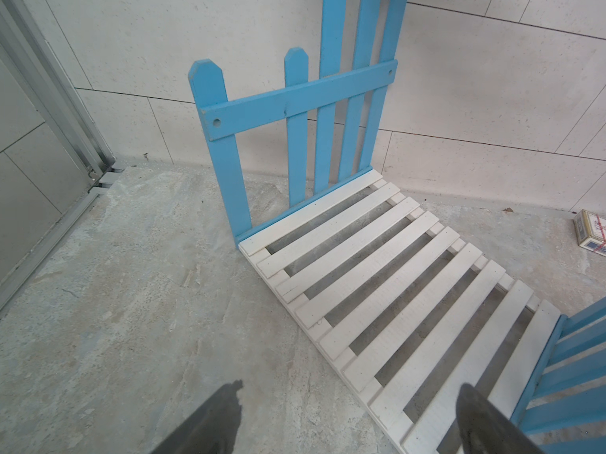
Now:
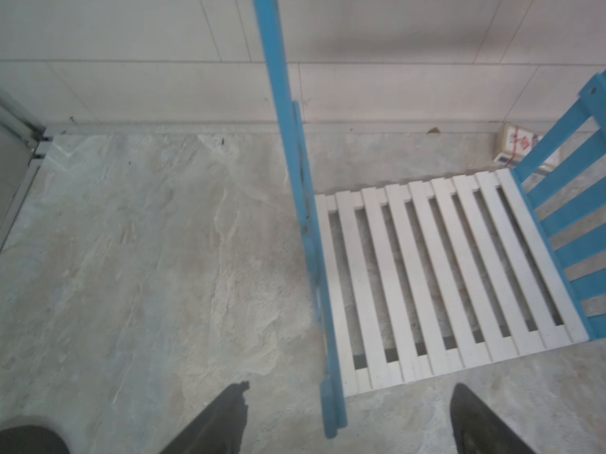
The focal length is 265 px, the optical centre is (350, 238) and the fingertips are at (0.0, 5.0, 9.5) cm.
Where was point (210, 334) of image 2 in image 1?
[286, 422]
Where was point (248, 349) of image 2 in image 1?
[338, 451]
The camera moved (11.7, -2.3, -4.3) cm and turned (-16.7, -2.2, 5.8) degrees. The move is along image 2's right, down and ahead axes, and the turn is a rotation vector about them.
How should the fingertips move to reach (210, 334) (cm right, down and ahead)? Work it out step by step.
Match in image 1: (286, 422)
Lens distortion: small
With the camera's turn undone = (286, 422) rotated by (16.7, 2.2, -5.8) degrees = (317, 328)
Parallax in x = 317 - 210 = 107 px
Pixels from centre = 317 - 350 = -33 px
Depth = (focal length * move right - pixels from centre * move ahead) / parallax = (265 * 11.7 - (-33) * (-4.3)) / 107 = (3100.5 - 141.9) / 107 = 2958.6 / 107 = 27.7 cm
Right of the camera ≈ -14.6 cm
Down from the camera ≈ 9.4 cm
Offset = (right, down, depth) - fingertips = (-14.6, 9.4, 27.7) - (0.0, 5.0, 9.5) = (-14.6, 4.4, 18.2) cm
Between the fingers? no
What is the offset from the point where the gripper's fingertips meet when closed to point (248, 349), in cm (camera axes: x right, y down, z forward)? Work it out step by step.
Match in image 1: (338, 451)
Lens distortion: small
With the camera's turn undone = (338, 451) rotated by (16.7, 2.2, -5.8) degrees = (364, 345)
Parallax in x = 364 - 248 = 116 px
Pixels from centre = 364 - 350 = 14 px
Depth = (focal length * move right - pixels from centre * move ahead) / parallax = (265 * 11.7 - 14 * (-4.3)) / 116 = (3100.5 - (-60.2)) / 116 = 3160.7 / 116 = 27.2 cm
Right of the camera ≈ -10.4 cm
Down from the camera ≈ 10.7 cm
Offset = (right, down, depth) - fingertips = (-10.4, 10.7, 27.2) - (0.0, 5.0, 9.5) = (-10.4, 5.7, 17.7) cm
Between the fingers? no
